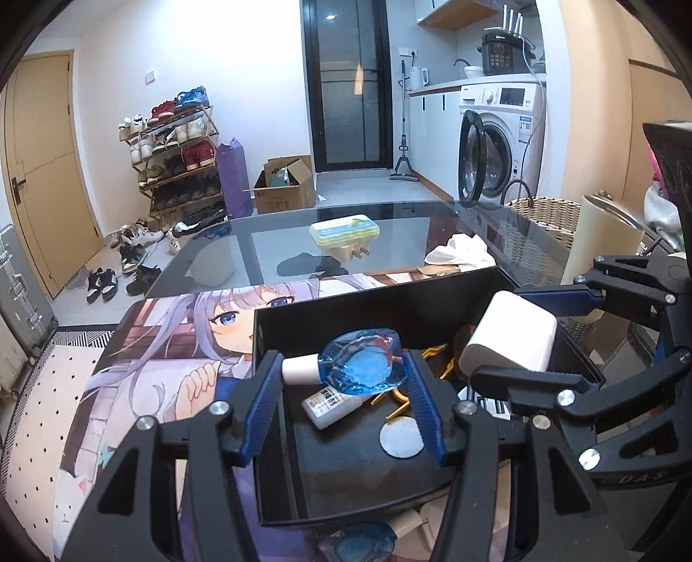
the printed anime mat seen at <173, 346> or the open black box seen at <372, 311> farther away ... printed anime mat
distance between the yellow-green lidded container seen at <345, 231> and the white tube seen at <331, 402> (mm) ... 218
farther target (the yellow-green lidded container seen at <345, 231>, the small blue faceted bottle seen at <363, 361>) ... yellow-green lidded container
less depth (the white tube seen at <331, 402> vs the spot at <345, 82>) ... white tube seen at <331, 402>
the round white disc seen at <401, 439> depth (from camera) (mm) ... 148
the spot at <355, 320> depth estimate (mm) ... 170
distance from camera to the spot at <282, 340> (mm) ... 165
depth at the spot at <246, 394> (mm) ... 85
